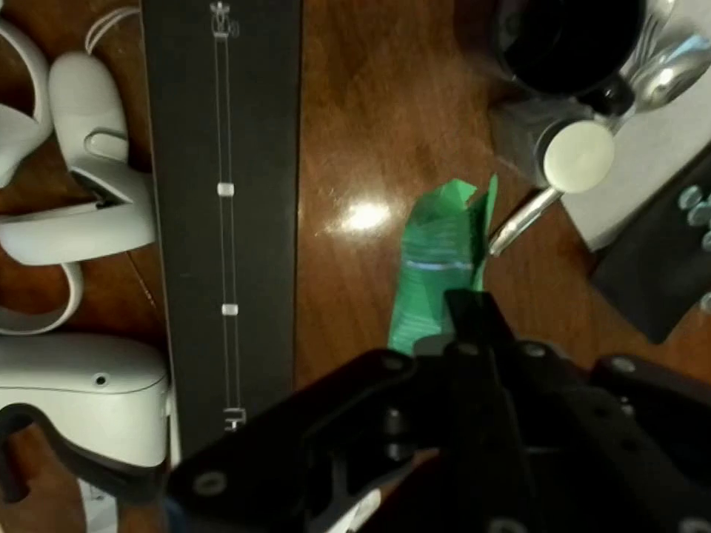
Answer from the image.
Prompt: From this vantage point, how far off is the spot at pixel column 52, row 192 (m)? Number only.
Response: 0.397

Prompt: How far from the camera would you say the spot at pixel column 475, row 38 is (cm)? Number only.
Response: 36.8

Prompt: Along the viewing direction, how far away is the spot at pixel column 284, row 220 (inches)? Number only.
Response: 13.8

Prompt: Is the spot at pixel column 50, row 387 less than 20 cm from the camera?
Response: no

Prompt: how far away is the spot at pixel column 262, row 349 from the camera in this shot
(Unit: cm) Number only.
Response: 39.0

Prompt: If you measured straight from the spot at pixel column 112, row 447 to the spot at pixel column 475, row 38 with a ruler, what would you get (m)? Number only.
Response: 0.379

